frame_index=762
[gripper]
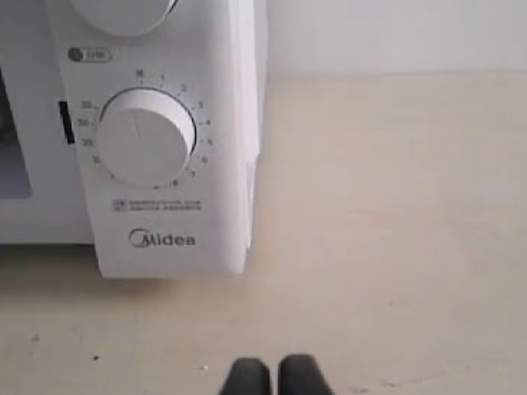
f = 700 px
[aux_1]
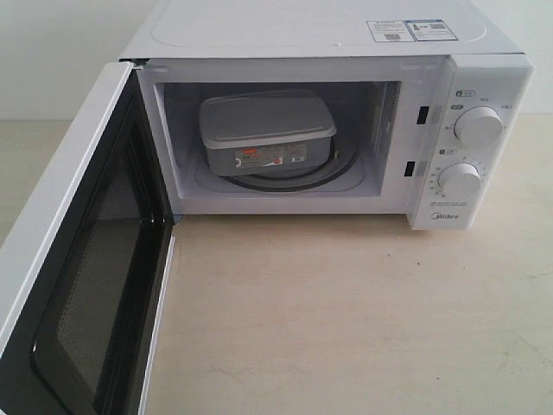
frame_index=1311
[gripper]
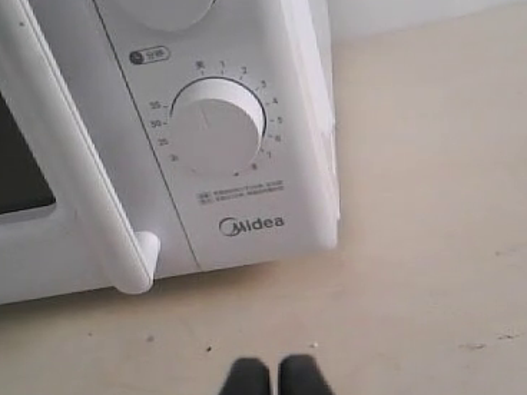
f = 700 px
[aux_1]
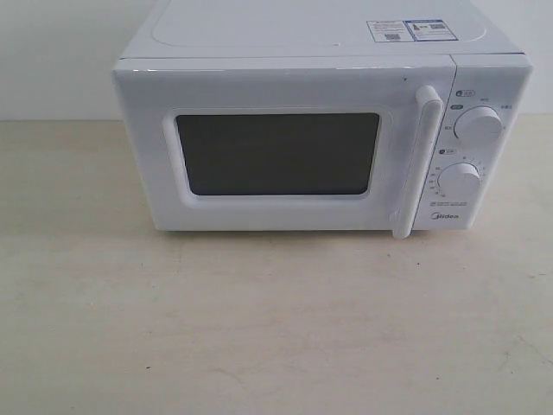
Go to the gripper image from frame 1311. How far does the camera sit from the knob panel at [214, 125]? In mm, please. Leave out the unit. 329
